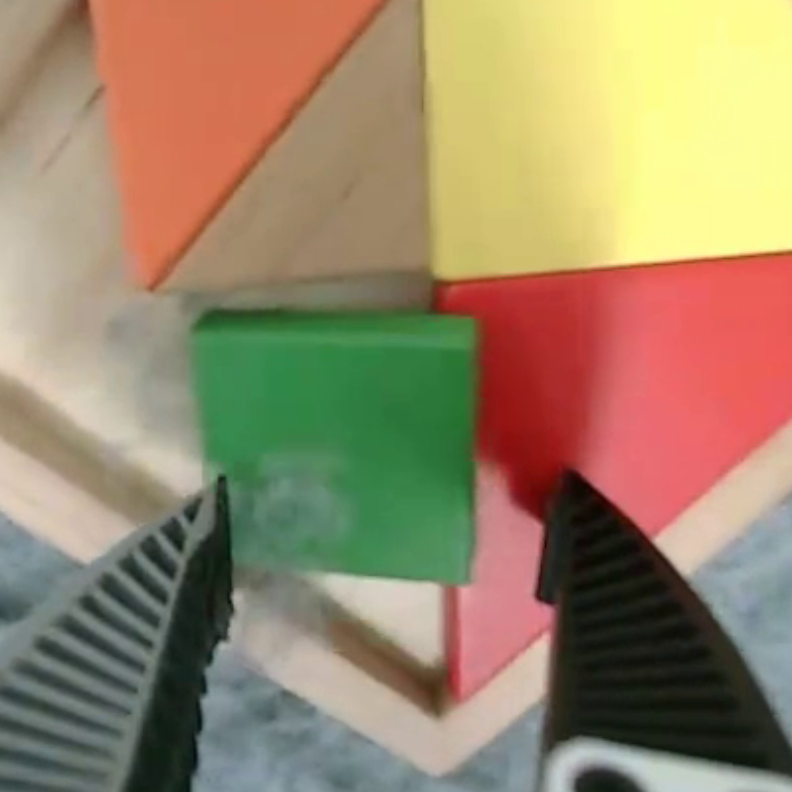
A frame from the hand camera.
Q1. Give me the depth of the red triangle at column 686, row 379. Round it.
A1. ~5 inches

Q2. Can you estimate how far the green square at column 333, row 438 is from the yellow triangle at column 646, row 101? Round it.
A2. ~2 inches

Q3. Is the width of the green square above 0.8 inches?
A3. Yes

